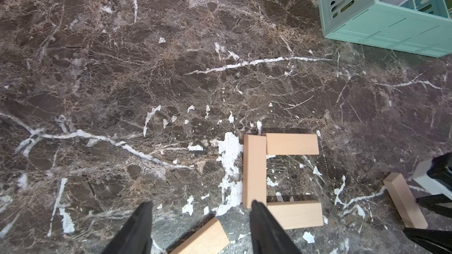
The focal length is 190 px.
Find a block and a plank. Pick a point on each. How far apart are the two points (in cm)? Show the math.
Block: pixel (408, 207), depth ≈ 30.8 cm
Plank: pixel (300, 214), depth ≈ 25.6 cm
Offset in the image plane ≈ 20.6 cm
Depth offset = 30.8 − 25.6 = 5.2 cm
Straight-line distance = √(offset in the image plane² + depth offset²) = √(20.6² + 5.2²) = 21.2 cm
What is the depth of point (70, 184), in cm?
20.9
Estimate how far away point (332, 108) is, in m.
0.322
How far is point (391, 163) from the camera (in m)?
0.333
